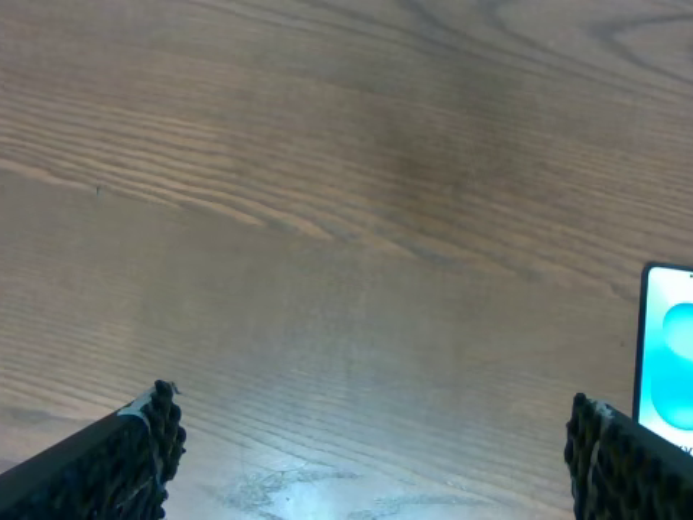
[request] Estimate the real-world distance between the spot at pixel (x=458, y=59) and the spot at pixel (x=223, y=96). In centimeters, please. Just the number.
[reply] 21.9
[request] Report the point-to-point distance between the spot at pixel (x=55, y=75) and the spot at pixel (x=511, y=113). In centimeters, please. Just the number.
[reply] 42.3
[request] How far does the spot at pixel (x=553, y=390) lie from the point of view of this shot in centimeters? Just the number.
[reply] 36.9
[request] Need depth of the spot at pixel (x=223, y=96) from the camera. In centimeters, please. Just the number.
[reply] 43.6
[request] What is the depth value of the spot at pixel (x=660, y=74) in centimeters? Just the number.
[reply] 41.1
